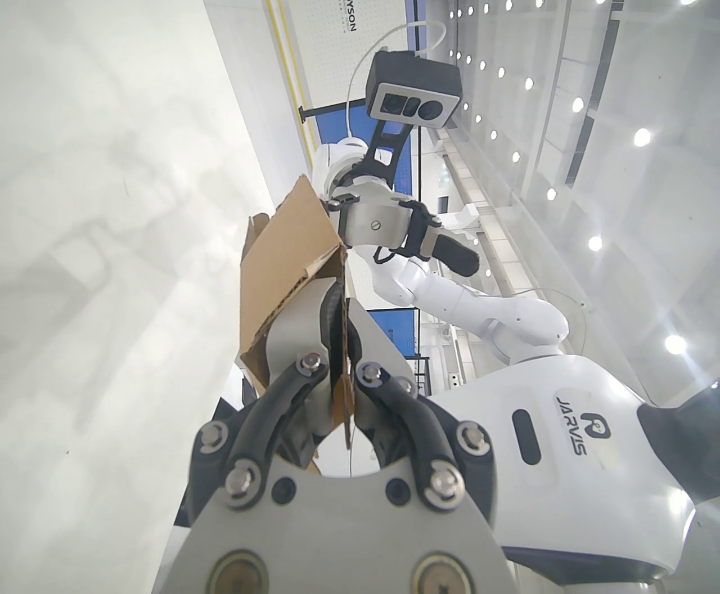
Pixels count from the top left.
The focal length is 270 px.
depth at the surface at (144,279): 12 inches.
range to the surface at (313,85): 96 inches.
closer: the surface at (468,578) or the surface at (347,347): The surface at (468,578).
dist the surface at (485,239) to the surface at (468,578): 266 inches.
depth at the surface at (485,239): 231 inches.
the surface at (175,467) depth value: 13 inches.
